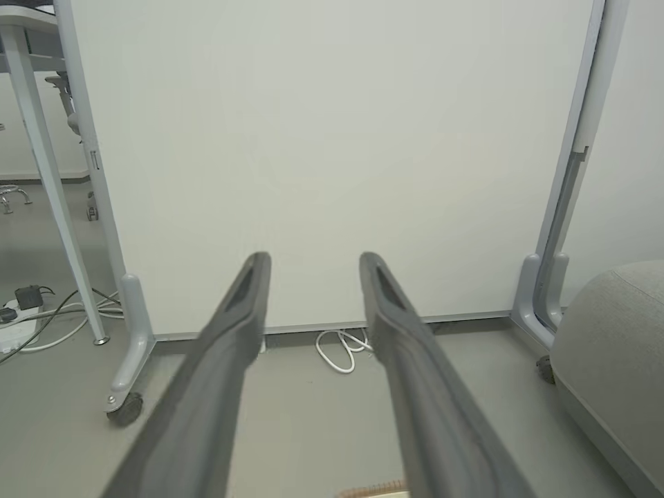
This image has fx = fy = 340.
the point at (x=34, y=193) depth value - 2.425 meters
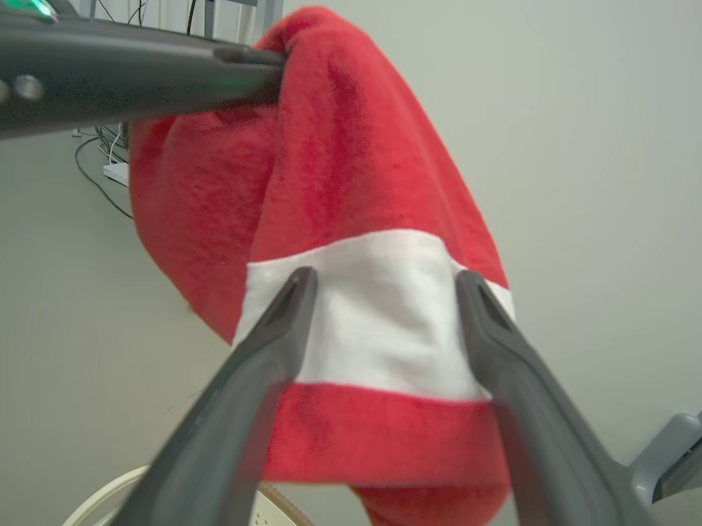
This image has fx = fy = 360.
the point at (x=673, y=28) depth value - 0.396 meters
